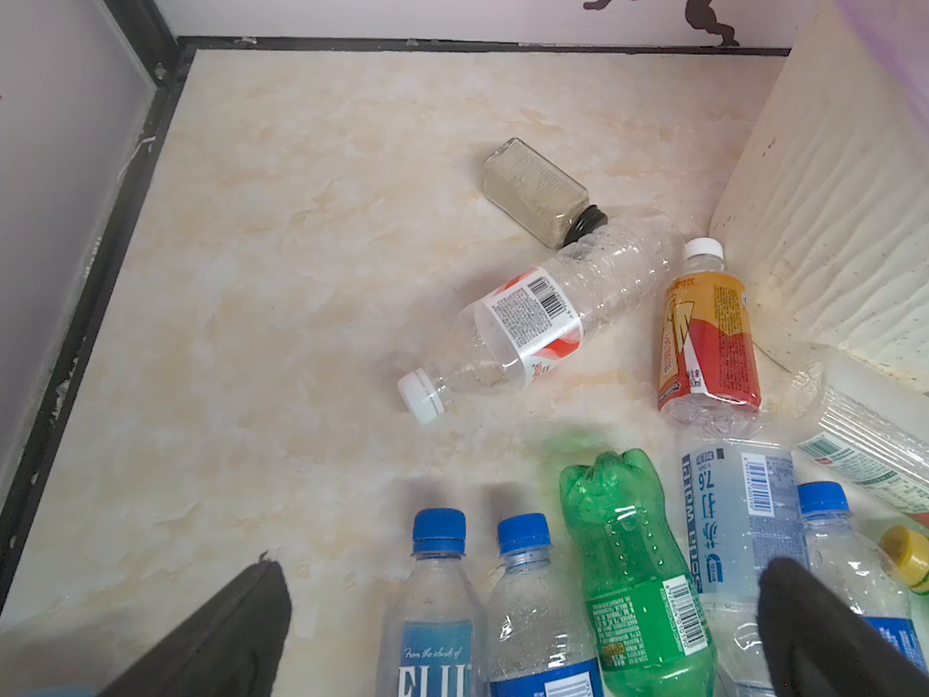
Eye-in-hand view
Q1. Forward distance along the approach axis, fingertips to the green bottle located at <655, 643>?
A1. 8.7cm

Q2. Looking at the wrist feed, should the fingers be moved up or down to point at the green bottle located at <655, 643>?
A2. down

Q3. Looking at the image, does the green bottle located at <655, 643> sit to the right of the end effector? True or false?
A3. true

Q4. how far is the red-and-white label located at <531, 307> in front of gripper along the direction its pointing
A4. 22.7cm

Q5. left or right for the red-and-white label located at <531, 307>
A5. right

